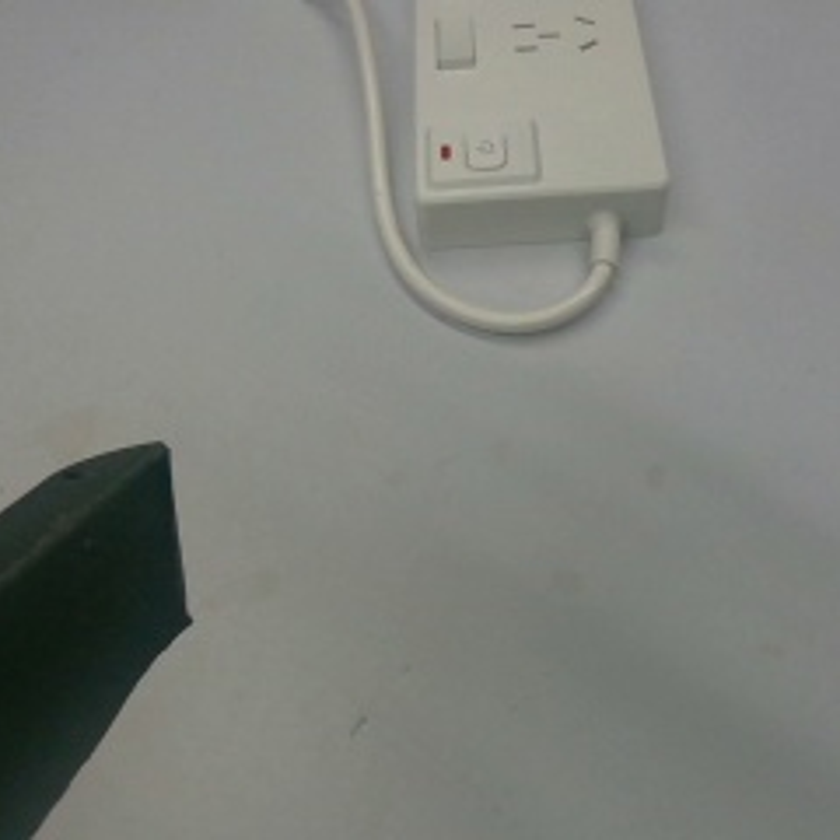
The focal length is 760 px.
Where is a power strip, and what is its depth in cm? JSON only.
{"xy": [533, 113], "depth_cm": 26.6}
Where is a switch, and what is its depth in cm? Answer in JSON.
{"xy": [453, 57], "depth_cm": 28.0}
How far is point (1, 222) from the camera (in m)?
0.293
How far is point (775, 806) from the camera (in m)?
0.190
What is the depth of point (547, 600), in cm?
21.6
